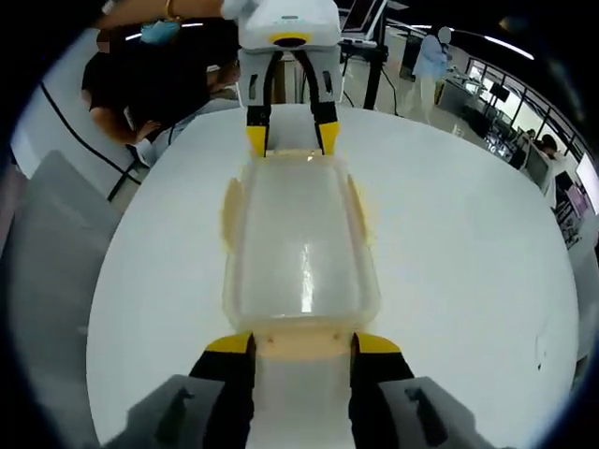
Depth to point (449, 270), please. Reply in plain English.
Measured from the camera, point (449, 270) is 14.8 centimeters away.
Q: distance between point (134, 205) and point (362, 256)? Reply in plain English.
Point (134, 205) and point (362, 256) sit about 27.4 centimeters from each other.
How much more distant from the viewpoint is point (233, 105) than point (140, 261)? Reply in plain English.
Along the optical axis, point (233, 105) is offset behind point (140, 261) by 51.8 centimeters.
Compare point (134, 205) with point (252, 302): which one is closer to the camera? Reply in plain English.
Between point (134, 205) and point (252, 302), the one more in the foreground is point (252, 302).
